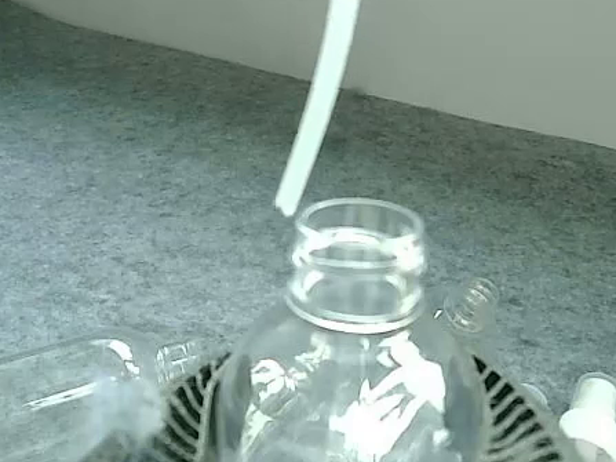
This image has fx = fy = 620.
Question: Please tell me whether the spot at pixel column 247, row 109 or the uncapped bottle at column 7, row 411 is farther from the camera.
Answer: The spot at pixel column 247, row 109 sits farther back.

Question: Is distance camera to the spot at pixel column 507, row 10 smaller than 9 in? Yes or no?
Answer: No

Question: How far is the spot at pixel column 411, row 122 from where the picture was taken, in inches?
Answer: Looks like 18 in.

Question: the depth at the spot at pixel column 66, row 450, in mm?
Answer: Roughly 240 mm from the viewpoint.

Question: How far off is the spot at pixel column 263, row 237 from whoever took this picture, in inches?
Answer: Roughly 14 in.

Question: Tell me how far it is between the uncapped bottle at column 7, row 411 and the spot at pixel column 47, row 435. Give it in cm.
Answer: The distance is about 2 cm.

